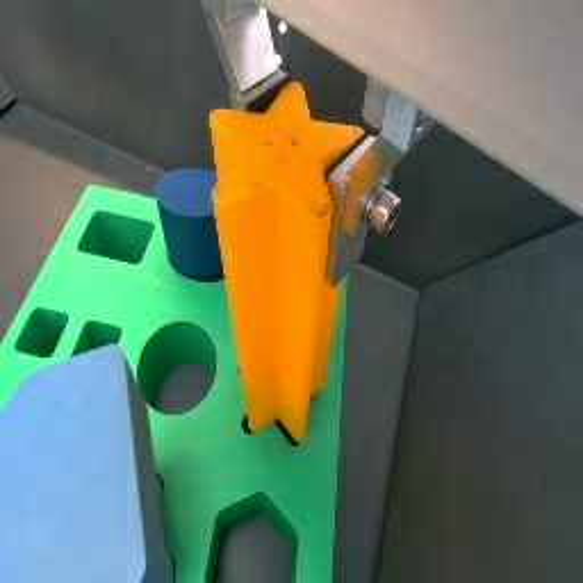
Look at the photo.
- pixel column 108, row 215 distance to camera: 0.299 m
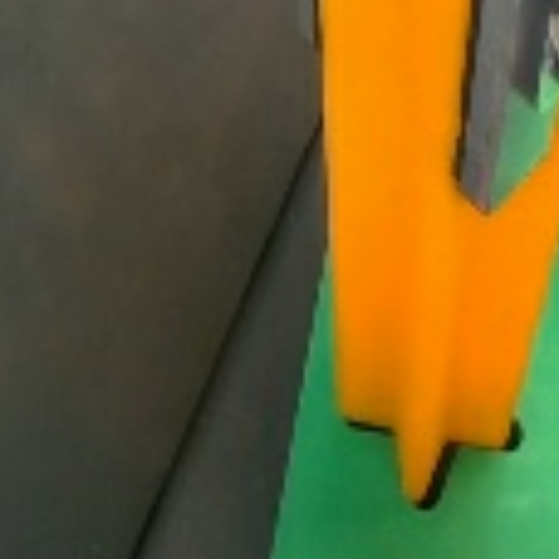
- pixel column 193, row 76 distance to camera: 0.328 m
